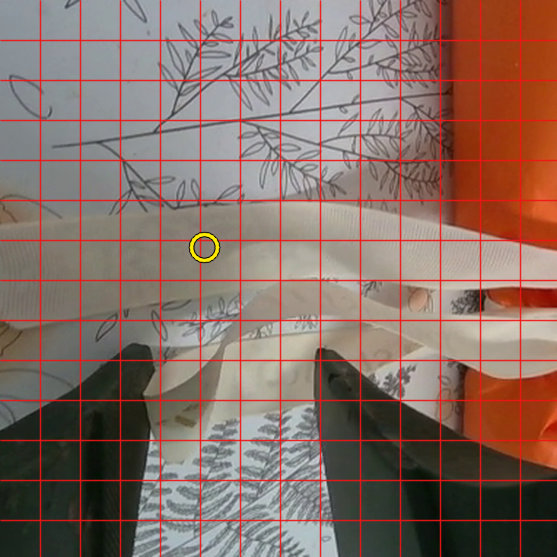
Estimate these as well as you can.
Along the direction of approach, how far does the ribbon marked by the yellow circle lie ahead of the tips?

0.024 m

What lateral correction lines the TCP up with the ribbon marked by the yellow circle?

left: 0.007 m

